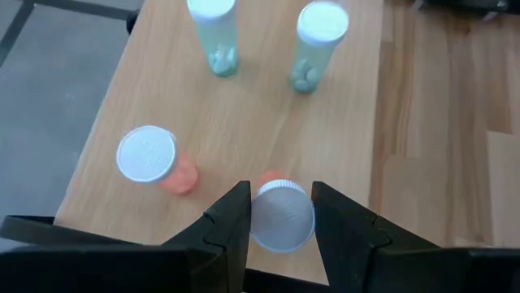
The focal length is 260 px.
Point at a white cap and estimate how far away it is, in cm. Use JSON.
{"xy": [153, 159], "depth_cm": 11.3}
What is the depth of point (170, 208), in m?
0.167
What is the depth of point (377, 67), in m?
0.196
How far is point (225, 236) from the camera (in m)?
0.062
